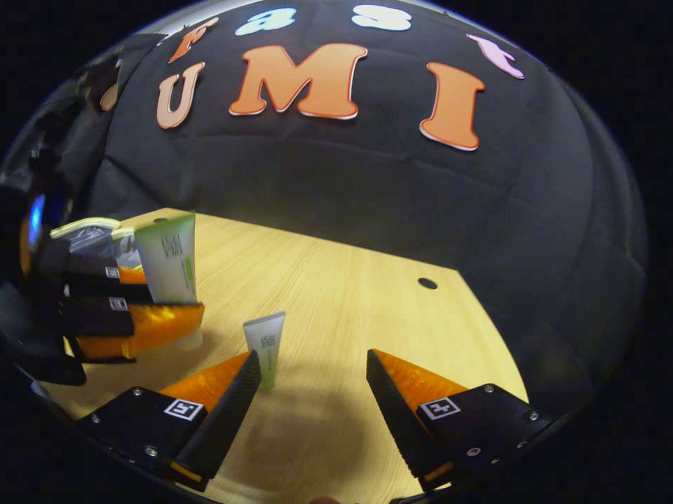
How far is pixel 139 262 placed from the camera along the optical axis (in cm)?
34.5

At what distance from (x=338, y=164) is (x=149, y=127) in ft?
2.65

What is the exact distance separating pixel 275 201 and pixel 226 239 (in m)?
0.19

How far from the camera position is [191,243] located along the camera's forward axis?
0.17m

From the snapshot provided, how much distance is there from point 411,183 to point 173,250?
1.814 feet

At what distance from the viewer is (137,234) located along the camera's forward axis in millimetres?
127

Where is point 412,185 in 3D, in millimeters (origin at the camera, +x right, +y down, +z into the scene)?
(203, -198, 547)

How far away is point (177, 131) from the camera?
53.7 centimetres

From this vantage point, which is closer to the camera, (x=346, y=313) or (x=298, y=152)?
(x=346, y=313)

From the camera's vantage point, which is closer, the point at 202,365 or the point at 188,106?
the point at 202,365

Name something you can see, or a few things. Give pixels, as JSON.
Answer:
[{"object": "small tube", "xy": [266, 346]}]

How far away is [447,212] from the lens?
56.4cm

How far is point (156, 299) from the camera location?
155 millimetres

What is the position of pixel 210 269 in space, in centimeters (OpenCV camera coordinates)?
(-25.6, 3.9, 40.9)

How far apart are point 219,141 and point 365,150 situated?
443 mm

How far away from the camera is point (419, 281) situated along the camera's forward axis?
21.11 inches

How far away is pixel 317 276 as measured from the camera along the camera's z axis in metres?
0.47

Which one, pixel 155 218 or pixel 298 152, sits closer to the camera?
pixel 298 152
